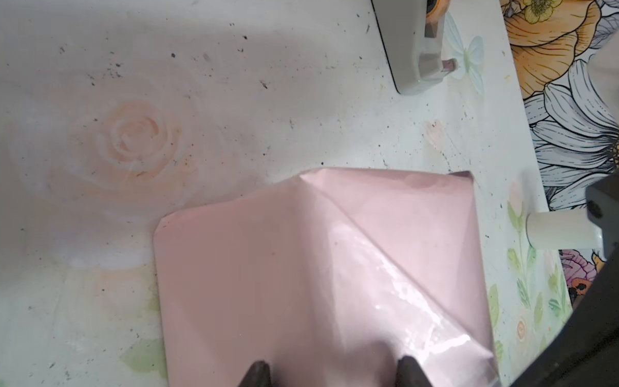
Between the surface at 524,62 and the paper at 260,286, the one more in the foreground is the paper at 260,286.
The range offset of the grey tape dispenser at 409,20 beyond the surface at 211,327 is 17.0 cm.
The photo places the surface at 174,5 at a depth of 20.6 cm.
